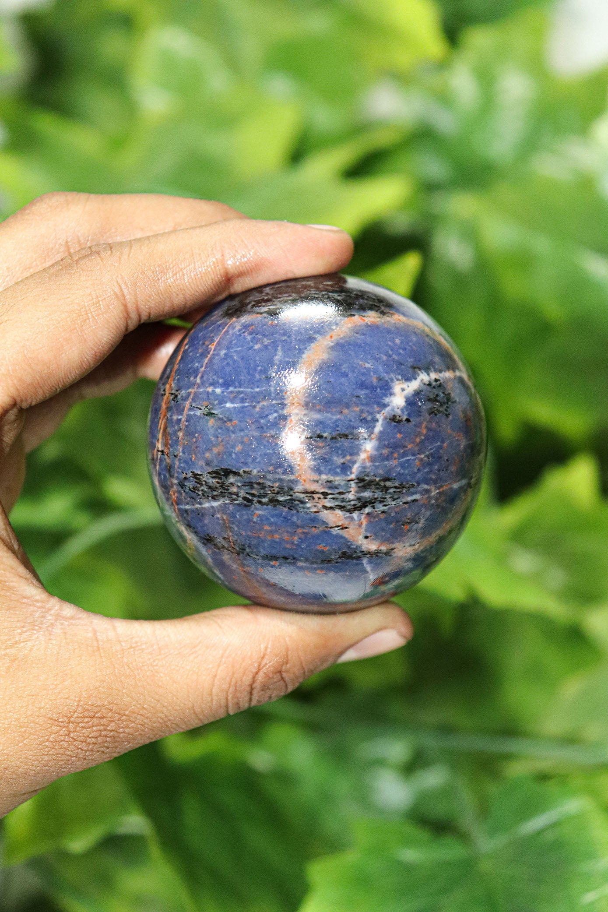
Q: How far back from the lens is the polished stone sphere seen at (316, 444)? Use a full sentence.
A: In camera coordinates, the polished stone sphere seen at (316, 444) has a depth of 0.229 m.
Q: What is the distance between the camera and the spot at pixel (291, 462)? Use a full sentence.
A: Relative to the camera, the spot at pixel (291, 462) sits at a depth of 0.229 m.
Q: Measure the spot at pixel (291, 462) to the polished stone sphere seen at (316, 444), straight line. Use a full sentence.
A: The estimated distance from the polished stone sphere seen at (316, 444) to the spot at pixel (291, 462) is 0.006 m.
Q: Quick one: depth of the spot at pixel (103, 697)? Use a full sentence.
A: The z-distance from the camera to the spot at pixel (103, 697) is 0.234 m.
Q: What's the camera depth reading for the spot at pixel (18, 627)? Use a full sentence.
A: Looking through the camera, the spot at pixel (18, 627) is about 0.229 m away.
